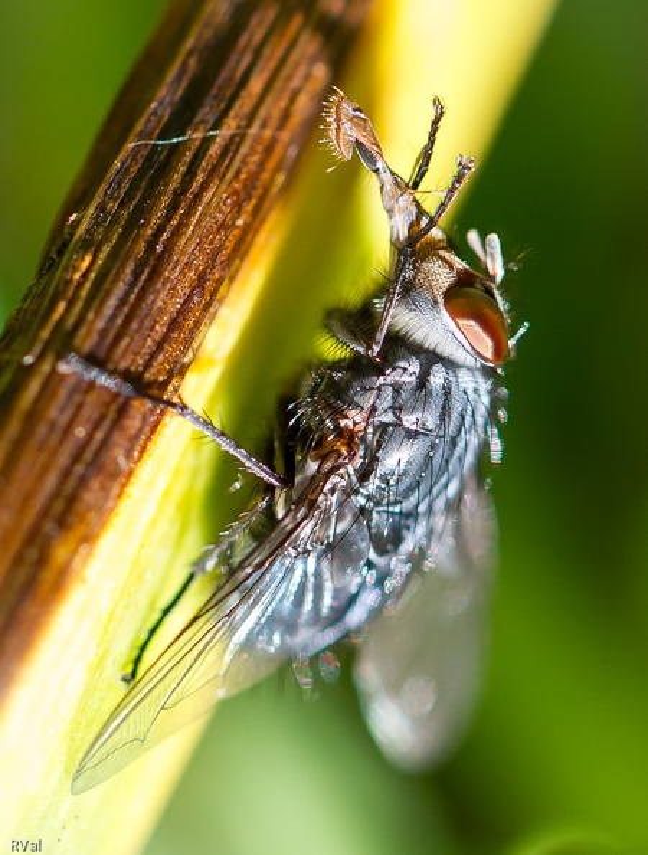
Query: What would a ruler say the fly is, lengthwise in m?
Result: Around 0.016 metres long.
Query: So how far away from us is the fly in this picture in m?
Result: Roughly 0.029 metres from the viewpoint.
